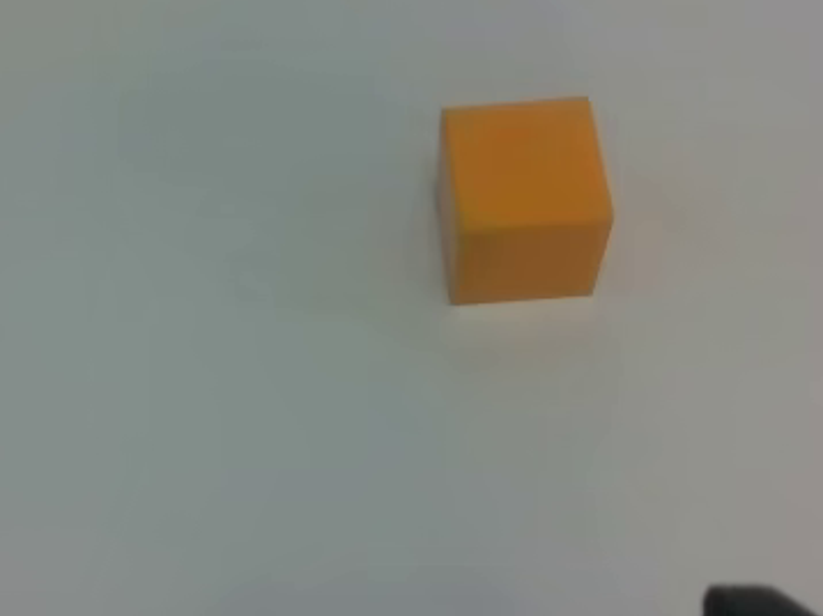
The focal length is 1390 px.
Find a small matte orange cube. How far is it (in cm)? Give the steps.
Location: (525, 187)
Edge pixels: (518, 104), (532, 297)
Apparent size = √((532 - 518)² + (297 - 104)²) = 194 px
True size ≈ 5.3 cm
Distance = focal length · true size / apparent size = 1390 · 5.3 / 194 = 38.0 cm
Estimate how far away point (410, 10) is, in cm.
45.2
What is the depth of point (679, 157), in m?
0.41
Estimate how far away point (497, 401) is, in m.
0.38
